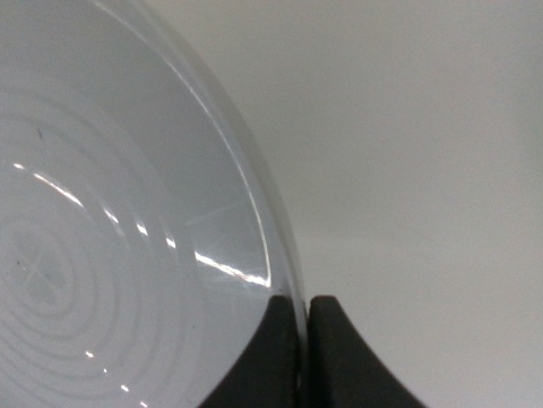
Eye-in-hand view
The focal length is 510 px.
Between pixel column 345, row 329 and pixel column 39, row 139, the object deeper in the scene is pixel column 39, row 139.
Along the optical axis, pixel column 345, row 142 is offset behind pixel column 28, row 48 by 108 mm.
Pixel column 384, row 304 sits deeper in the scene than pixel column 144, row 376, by 95 mm.
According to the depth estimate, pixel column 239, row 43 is 231 mm from the camera.
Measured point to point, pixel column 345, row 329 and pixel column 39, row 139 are 90 mm apart.
